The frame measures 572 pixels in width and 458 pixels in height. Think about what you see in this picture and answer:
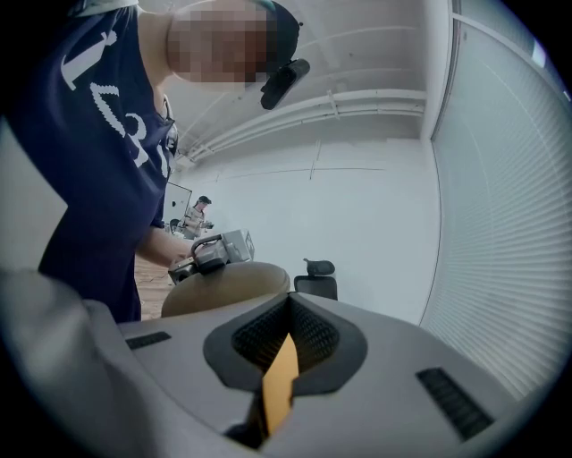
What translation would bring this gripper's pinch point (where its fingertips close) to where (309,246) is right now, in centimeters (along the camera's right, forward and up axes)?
(23.6, 143.0, -16.0)

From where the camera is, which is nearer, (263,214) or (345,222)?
(345,222)

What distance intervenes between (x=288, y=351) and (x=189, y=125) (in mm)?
4426

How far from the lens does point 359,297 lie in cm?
113.6

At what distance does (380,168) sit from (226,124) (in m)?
3.28

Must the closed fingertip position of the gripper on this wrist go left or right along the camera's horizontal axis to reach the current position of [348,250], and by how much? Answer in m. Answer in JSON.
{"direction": "right", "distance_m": 0.603}

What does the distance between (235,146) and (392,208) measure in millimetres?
3611

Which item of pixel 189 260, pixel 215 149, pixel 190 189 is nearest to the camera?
pixel 189 260

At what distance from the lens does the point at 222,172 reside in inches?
116.69

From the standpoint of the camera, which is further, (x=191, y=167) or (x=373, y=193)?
(x=191, y=167)

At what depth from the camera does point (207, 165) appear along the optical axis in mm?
3619

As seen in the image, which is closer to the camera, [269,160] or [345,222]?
[345,222]

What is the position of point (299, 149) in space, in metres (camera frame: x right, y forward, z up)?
(0.158, 1.954, 1.230)

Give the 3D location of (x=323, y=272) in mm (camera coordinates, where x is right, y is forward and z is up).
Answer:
(333, 1264, -434)

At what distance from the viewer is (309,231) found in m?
1.58

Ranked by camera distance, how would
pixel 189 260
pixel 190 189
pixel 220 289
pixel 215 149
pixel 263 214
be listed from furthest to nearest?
pixel 190 189 > pixel 215 149 > pixel 263 214 > pixel 189 260 > pixel 220 289

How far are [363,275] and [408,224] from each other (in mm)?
653

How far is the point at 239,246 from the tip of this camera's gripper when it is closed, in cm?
14.1

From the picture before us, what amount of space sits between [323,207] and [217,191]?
2494 mm

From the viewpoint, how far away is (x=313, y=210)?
1.61 meters

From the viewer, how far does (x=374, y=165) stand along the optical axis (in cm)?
134.5

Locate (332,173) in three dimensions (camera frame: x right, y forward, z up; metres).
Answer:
(0.533, 1.599, 0.693)

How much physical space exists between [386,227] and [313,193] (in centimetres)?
92.8

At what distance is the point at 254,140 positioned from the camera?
8.677 feet

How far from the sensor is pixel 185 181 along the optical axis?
14.874 ft

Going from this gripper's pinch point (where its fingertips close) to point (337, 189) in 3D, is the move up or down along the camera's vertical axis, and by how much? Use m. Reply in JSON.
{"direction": "up", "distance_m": 0.511}

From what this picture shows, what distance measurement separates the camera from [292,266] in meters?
1.58
